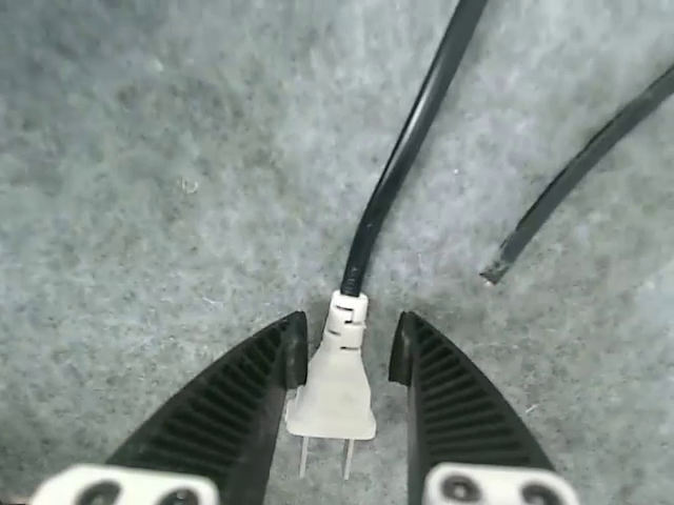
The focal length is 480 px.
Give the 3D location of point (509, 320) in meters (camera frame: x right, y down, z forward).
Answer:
(0.050, 0.021, 0.136)

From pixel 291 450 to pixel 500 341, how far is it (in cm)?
7.2

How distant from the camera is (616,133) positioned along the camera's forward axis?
11.7cm

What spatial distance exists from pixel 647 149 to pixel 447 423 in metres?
0.087

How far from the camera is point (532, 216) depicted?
0.123 m

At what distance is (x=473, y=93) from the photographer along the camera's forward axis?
0.375 ft

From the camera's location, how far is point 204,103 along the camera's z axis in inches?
4.45

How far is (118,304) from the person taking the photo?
0.424 feet

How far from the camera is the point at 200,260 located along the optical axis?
0.126m

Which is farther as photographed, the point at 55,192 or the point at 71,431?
the point at 71,431

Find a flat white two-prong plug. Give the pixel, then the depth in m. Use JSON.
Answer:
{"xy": [334, 395], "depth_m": 0.129}

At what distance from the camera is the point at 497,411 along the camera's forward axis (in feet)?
0.301

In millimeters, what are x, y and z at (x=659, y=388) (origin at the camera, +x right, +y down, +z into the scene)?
(101, 43, 146)

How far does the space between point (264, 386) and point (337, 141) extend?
2.35 inches

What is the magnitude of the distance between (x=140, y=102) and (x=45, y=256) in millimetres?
48

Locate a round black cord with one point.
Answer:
(411, 138)

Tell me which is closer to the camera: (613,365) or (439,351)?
(439,351)

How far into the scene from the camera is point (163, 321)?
0.431ft
